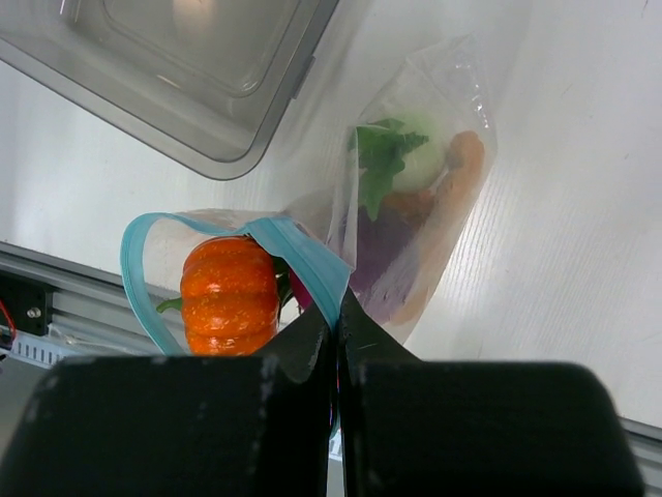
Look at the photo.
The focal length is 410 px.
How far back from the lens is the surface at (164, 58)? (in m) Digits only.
0.420

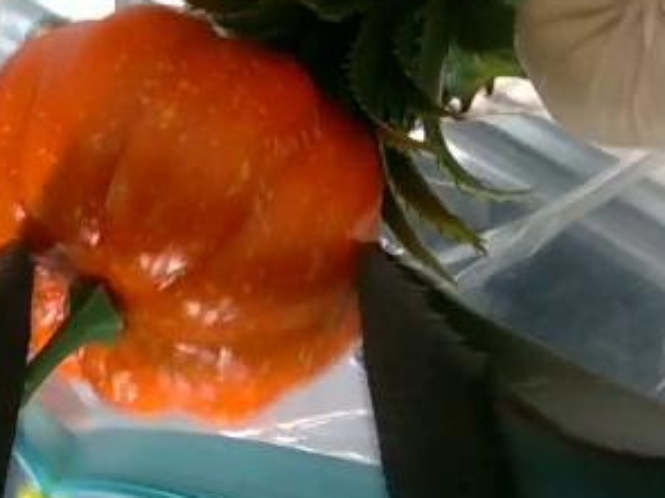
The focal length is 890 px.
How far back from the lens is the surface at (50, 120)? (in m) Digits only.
0.123

